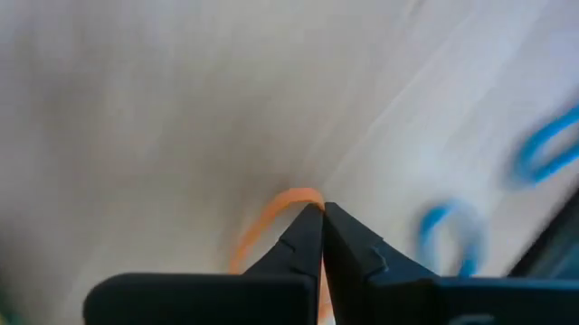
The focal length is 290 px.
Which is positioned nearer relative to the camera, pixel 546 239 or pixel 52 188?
pixel 52 188

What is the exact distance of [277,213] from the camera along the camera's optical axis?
0.109 metres

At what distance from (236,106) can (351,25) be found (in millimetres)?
48

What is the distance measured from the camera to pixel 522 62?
0.126 meters

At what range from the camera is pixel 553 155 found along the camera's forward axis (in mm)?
150

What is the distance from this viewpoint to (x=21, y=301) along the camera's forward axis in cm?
9.0

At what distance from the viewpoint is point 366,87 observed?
0.350ft

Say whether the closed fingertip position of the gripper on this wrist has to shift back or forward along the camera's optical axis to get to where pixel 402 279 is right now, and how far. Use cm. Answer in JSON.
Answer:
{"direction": "back", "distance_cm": 5.4}

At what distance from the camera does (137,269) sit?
9.9 cm

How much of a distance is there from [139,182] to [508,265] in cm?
19.3

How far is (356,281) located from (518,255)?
0.155m

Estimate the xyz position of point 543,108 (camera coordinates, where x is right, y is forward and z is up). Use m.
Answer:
(0.120, 0.138, 0.027)

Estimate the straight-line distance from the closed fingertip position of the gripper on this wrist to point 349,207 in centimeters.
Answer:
1.6

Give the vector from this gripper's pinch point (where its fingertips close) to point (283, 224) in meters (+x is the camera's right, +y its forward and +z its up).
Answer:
(-0.013, 0.002, -0.003)

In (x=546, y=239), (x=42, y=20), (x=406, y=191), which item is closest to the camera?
(x=42, y=20)

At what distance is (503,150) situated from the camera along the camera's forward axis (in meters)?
0.137

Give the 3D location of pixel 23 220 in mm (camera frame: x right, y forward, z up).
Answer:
(-78, 85, -16)

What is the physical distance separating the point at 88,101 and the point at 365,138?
0.298 feet

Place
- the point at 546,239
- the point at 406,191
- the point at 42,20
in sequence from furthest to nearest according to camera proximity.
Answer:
the point at 546,239 → the point at 406,191 → the point at 42,20

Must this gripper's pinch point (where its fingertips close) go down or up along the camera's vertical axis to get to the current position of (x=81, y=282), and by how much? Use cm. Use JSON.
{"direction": "down", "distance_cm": 1.9}

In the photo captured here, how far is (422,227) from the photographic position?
5.29 inches

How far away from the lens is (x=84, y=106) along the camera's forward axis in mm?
82

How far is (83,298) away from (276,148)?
8.1 centimetres

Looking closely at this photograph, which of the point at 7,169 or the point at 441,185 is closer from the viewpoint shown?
the point at 7,169

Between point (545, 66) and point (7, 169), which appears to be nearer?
point (7, 169)

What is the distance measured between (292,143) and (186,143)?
3.5 centimetres

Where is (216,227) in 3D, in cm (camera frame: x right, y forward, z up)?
(-2.7, 10.4, -2.2)
